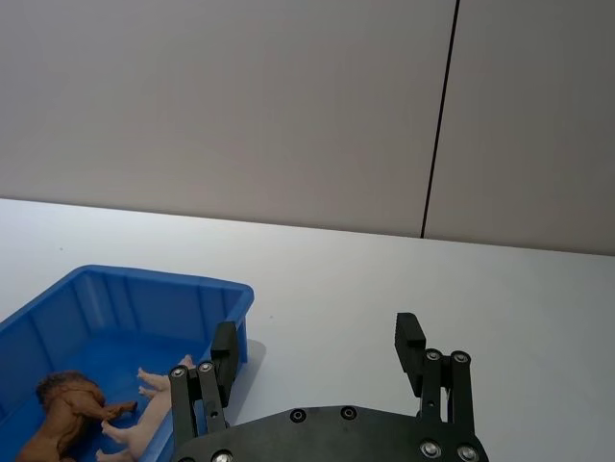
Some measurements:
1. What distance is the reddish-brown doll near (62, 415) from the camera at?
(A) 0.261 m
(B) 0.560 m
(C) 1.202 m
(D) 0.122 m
(A)
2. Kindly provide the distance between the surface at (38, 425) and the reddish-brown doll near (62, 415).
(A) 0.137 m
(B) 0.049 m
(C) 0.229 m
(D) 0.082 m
(B)
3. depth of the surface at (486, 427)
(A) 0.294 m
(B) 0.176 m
(A)
